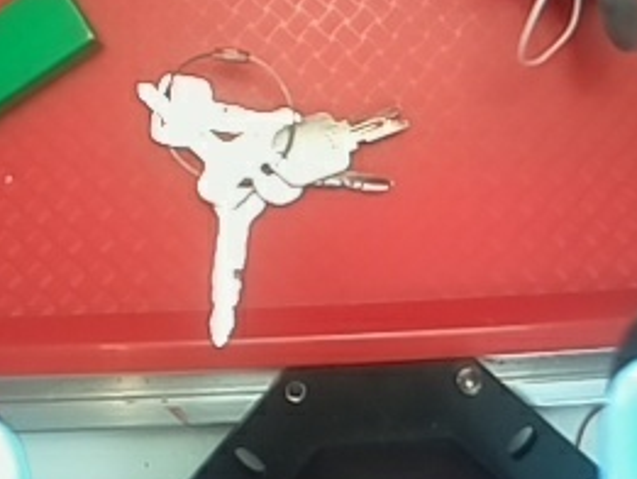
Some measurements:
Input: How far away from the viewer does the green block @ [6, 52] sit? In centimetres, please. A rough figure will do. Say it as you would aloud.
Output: Thirty-one centimetres
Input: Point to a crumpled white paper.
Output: No crumpled white paper in view
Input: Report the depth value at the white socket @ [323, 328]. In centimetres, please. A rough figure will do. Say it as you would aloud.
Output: White socket not found
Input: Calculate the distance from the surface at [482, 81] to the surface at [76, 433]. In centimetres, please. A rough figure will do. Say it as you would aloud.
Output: Twenty-one centimetres
